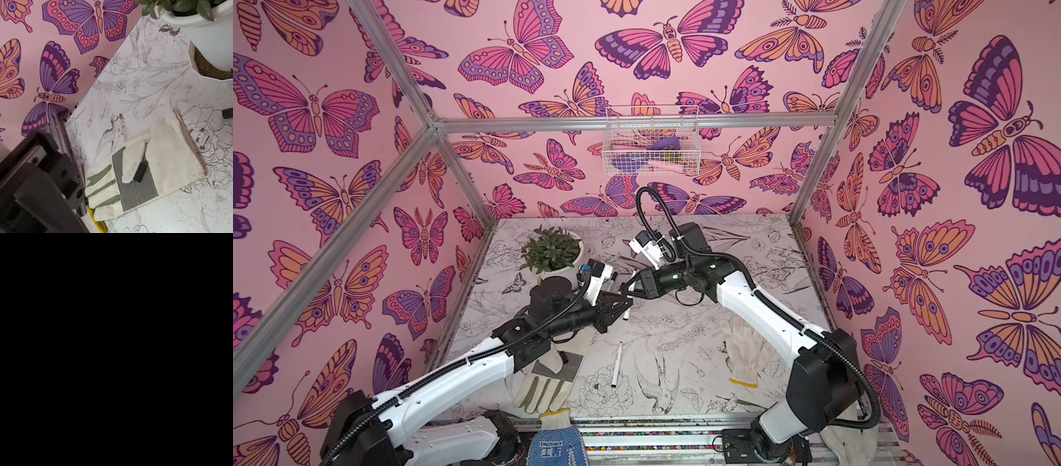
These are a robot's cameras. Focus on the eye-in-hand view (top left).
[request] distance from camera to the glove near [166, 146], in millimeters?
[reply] Looks like 379 mm.
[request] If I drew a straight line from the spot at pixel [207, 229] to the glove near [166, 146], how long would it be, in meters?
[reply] Best guess: 0.137 m.
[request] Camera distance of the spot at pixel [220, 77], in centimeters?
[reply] Somewhere near 36.3 cm.
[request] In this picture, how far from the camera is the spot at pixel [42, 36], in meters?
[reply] About 0.594 m.
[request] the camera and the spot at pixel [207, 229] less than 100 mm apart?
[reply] No
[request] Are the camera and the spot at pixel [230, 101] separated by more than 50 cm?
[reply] No
